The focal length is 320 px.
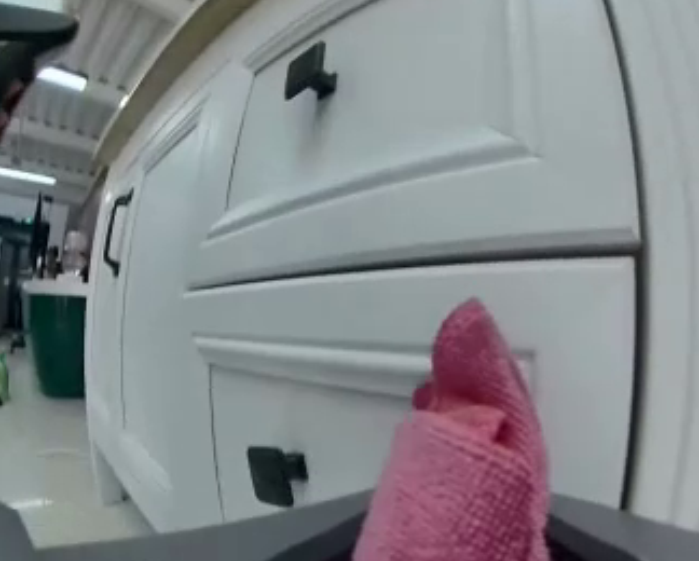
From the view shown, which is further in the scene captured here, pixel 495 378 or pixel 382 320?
pixel 382 320

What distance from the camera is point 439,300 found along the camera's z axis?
11.1cm

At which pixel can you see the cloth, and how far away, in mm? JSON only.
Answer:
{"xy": [467, 523], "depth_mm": 51}

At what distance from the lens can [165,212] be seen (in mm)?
349

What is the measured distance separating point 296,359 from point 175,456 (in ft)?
0.654

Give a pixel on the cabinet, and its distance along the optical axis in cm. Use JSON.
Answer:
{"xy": [415, 132], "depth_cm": 13.7}

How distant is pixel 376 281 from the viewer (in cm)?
13.1

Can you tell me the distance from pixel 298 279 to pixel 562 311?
0.394 ft

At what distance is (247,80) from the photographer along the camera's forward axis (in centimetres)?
26.6

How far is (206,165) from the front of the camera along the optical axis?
0.927ft

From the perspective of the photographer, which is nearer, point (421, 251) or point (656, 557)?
point (656, 557)

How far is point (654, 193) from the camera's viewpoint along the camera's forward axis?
6.7 centimetres

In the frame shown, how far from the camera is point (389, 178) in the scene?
13.6cm

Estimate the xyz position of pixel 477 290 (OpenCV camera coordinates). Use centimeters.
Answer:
(4.2, 0.3, 10.2)

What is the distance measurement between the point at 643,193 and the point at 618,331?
1.72 inches

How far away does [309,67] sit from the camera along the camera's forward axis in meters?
0.175

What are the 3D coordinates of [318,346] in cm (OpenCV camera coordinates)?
(-1.5, 2.9, 15.1)

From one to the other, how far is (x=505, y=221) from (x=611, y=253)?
0.036 metres

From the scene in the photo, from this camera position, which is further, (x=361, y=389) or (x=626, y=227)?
(x=361, y=389)
